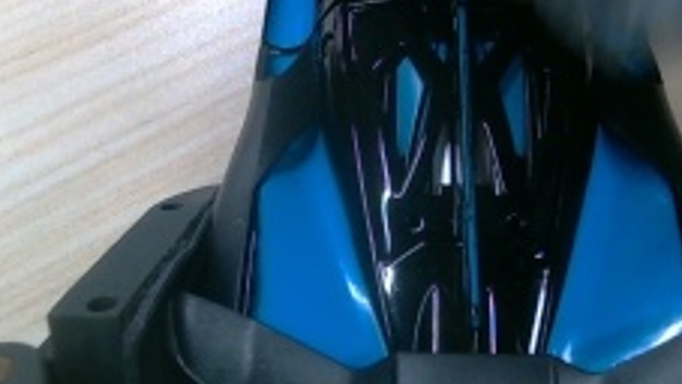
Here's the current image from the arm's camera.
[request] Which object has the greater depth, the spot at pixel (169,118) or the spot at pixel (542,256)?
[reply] The spot at pixel (169,118).
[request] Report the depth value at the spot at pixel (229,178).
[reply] 8.1 cm.
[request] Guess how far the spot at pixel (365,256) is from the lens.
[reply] 7.4 cm.
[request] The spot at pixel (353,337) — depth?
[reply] 6.9 cm.
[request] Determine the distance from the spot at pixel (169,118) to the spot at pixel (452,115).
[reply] 6.8 cm.
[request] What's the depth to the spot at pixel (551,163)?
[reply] 7.7 cm.
